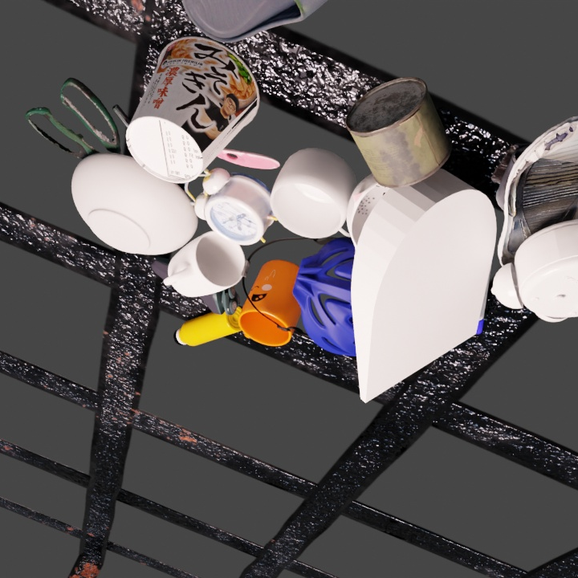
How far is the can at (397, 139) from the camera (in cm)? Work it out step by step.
Edge pixels: (377, 85), (418, 182)
Actual size ~ 10.9 cm
Size in pixels = sqrt((418 - 377)**2 + (182 - 85)**2) = 105 px
Focal length ~ 740 px
Depth = focal length * actual size / size in pixels = 740 * 10.9 / 105 = 76.8 cm
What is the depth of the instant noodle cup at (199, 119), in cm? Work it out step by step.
Edge pixels: (236, 55), (136, 161)
Actual size ~ 16.0 cm
Size in pixels = sqrt((236 - 136)**2 + (161 - 55)**2) = 146 px
Depth = focal length * actual size / size in pixels = 740 * 16.0 / 146 = 81.1 cm
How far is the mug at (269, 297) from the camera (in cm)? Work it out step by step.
Edge pixels: (270, 260), (270, 346)
Actual size ~ 12.4 cm
Size in pixels = 346 - 260 = 86 px
Depth = focal length * actual size / size in pixels = 740 * 12.4 / 86 = 106.7 cm
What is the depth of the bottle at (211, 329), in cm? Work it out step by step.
Edge pixels: (175, 338), (237, 317)
Actual size ~ 10.6 cm
Size in pixels = sqrt((237 - 175)**2 + (338 - 317)**2) = 65 px
Depth = focal length * actual size / size in pixels = 740 * 10.6 / 65 = 120.7 cm
